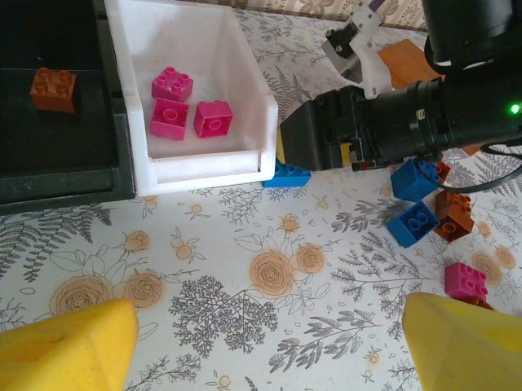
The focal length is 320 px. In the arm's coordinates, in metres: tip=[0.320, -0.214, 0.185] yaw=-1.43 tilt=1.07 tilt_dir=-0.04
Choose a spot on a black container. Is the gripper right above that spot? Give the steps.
Black container: pixel (62, 159)
Where the gripper would land: (195, 368)
Offset right in the picture ≈ -0.132 m
Offset up in the picture ≈ 0.154 m
Picture right, in the arm's axes = (cos(yaw), sin(yaw)) = (cos(-1.43), sin(-1.43)) = (0.140, -0.990)
Picture up, in the arm's axes = (-sin(yaw), cos(yaw)) = (0.990, 0.140)
Move = offset right * picture right + offset up * picture up = -0.132 * (0.140, -0.990) + 0.154 * (0.990, 0.140) = (0.134, 0.152) m
Target = tip + move = (0.320, -0.214) + (0.134, 0.152) = (0.454, -0.062) m
Distance to move = sqrt(0.134^2 + 0.152^2) = 0.203 m
Lined up (within 0.02 m)? 0.203 >= 0.02, so no
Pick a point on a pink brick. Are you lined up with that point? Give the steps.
Pink brick: pixel (213, 118)
Where the gripper would land: (195, 368)
Offset right in the picture ≈ -0.011 m, ignoring height (the point only appears right of the landing spot because of the viewpoint)
Offset up in the picture ≈ 0.214 m
Picture right, in the arm's axes = (cos(yaw), sin(yaw)) = (cos(-1.43), sin(-1.43)) = (0.140, -0.990)
Picture up, in the arm's axes = (-sin(yaw), cos(yaw)) = (0.990, 0.140)
Move = offset right * picture right + offset up * picture up = -0.011 * (0.140, -0.990) + 0.214 * (0.990, 0.140) = (0.210, 0.041) m
Target = tip + move = (0.320, -0.214) + (0.210, 0.041) = (0.530, -0.173) m
Distance to move = sqrt(0.210^2 + 0.041^2) = 0.214 m
Lined up (within 0.02 m)? 0.214 >= 0.02, so no
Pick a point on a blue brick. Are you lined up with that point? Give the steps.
Blue brick: pixel (418, 221)
Where the gripper would land: (195, 368)
Offset right in the picture ≈ 0.213 m
Offset up in the picture ≈ 0.139 m
Picture right, in the arm's axes = (cos(yaw), sin(yaw)) = (cos(-1.43), sin(-1.43)) = (0.140, -0.990)
Picture up, in the arm's axes = (-sin(yaw), cos(yaw)) = (0.990, 0.140)
Move = offset right * picture right + offset up * picture up = 0.213 * (0.140, -0.990) + 0.139 * (0.990, 0.140) = (0.167, -0.191) m
Target = tip + move = (0.320, -0.214) + (0.167, -0.191) = (0.487, -0.405) m
Distance to move = sqrt(0.167^2 + (-0.191)^2) = 0.254 m
Lined up (within 0.02 m)? 0.254 >= 0.02, so no
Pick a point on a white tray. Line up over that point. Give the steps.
White tray: pixel (196, 38)
Where the gripper would land: (195, 368)
Offset right in the picture ≈ -0.041 m
Offset up in the picture ≈ 0.301 m
Picture right, in the arm's axes = (cos(yaw), sin(yaw)) = (cos(-1.43), sin(-1.43)) = (0.140, -0.990)
Picture up, in the arm's axes = (-sin(yaw), cos(yaw)) = (0.990, 0.140)
Move = offset right * picture right + offset up * picture up = -0.041 * (0.140, -0.990) + 0.301 * (0.990, 0.140) = (0.292, 0.083) m
Target = tip + move = (0.320, -0.214) + (0.292, 0.083) = (0.612, -0.131) m
Distance to move = sqrt(0.292^2 + 0.083^2) = 0.304 m
Lined up before moving (within 0.02 m)? 0.304 >= 0.02, so no
